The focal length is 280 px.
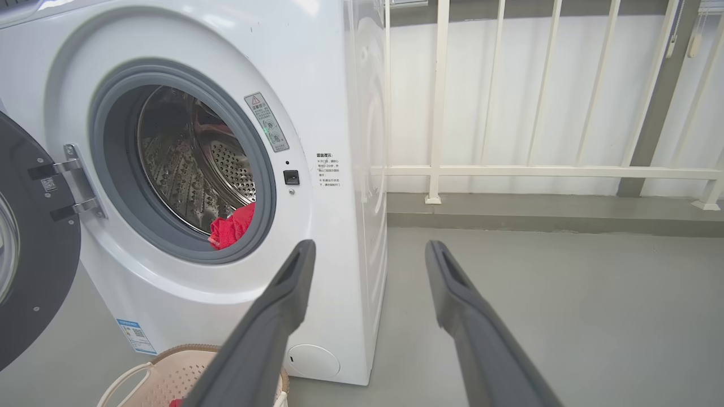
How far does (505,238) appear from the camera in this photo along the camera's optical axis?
110.5 cm

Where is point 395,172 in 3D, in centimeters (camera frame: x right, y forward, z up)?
(16.5, 130.1, 24.6)

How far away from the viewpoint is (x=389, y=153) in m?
1.304

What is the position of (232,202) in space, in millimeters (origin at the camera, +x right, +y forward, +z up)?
(-394, 852, 69)

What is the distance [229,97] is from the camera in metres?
0.371

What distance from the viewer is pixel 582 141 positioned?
1.072m

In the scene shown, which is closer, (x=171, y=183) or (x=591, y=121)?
(x=171, y=183)

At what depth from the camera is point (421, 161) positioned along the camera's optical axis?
129.7 centimetres

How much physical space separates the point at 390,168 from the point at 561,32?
0.824m

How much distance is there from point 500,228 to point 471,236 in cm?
14.0

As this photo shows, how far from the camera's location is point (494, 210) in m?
1.185

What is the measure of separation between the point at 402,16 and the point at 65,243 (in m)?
1.264

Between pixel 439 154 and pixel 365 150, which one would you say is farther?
pixel 439 154

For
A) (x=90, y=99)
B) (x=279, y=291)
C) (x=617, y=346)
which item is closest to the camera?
(x=279, y=291)

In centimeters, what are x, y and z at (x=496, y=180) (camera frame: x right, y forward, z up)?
(65.1, 131.6, 21.5)

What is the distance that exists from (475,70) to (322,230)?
3.560 ft

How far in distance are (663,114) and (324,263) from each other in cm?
145.3

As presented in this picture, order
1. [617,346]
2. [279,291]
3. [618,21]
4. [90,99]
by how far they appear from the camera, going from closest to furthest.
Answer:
[279,291] < [90,99] < [617,346] < [618,21]

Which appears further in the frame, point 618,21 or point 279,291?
point 618,21

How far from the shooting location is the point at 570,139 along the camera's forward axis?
113.7 cm

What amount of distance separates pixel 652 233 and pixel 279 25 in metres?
1.455

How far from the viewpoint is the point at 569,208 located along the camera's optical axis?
45.03 inches

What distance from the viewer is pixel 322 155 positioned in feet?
1.192
